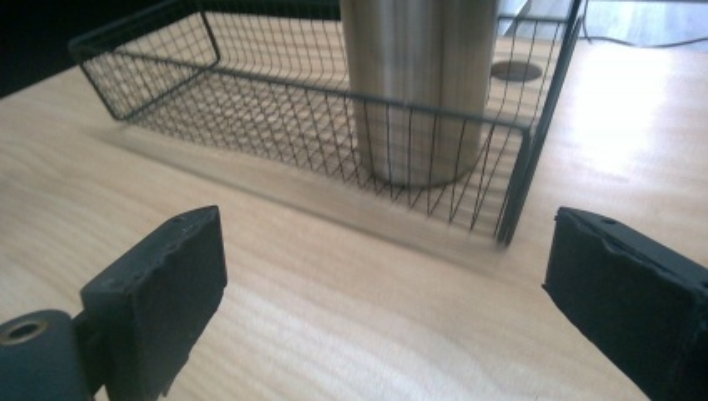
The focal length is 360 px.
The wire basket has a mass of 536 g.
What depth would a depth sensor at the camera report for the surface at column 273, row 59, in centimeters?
about 44.1 centimeters
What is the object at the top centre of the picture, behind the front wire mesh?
A metallic cylindrical container
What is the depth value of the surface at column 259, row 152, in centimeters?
about 30.0 centimeters
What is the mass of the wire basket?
The wire basket has a mass of 536 g.
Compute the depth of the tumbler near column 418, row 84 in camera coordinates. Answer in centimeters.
about 19.9 centimeters
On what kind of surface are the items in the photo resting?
The items are resting on a light wood-grain surface.
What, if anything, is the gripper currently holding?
Nothing
